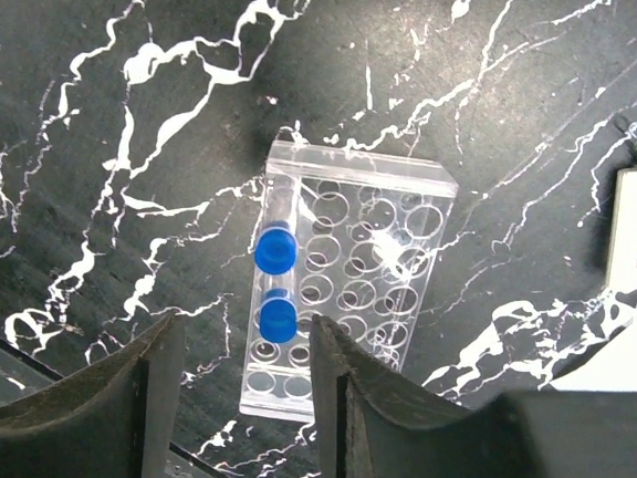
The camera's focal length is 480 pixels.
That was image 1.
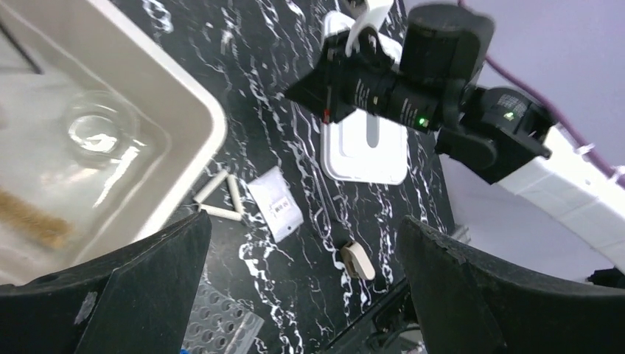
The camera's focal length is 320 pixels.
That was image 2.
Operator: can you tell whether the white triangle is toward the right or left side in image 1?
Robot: right
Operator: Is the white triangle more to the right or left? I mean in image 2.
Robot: left
